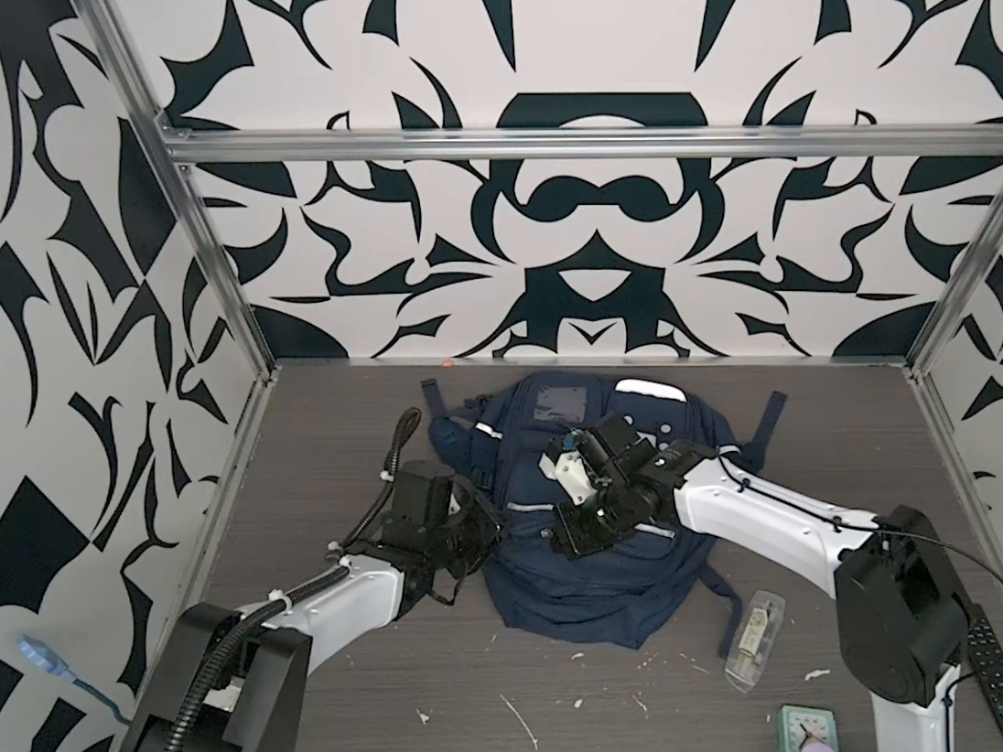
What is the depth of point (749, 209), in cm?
106.4
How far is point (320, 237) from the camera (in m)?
1.093
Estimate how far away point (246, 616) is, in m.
0.497
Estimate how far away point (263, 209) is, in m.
1.047
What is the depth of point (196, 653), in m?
0.467
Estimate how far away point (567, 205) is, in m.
1.058
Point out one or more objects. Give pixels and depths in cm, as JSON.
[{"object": "small green square clock", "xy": [800, 725], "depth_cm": 82.7}]
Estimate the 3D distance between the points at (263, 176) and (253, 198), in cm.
4.5
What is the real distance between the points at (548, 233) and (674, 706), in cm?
71.1
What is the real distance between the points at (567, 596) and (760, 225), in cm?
65.0
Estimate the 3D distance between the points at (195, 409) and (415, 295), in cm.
39.1
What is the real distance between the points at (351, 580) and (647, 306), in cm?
77.6
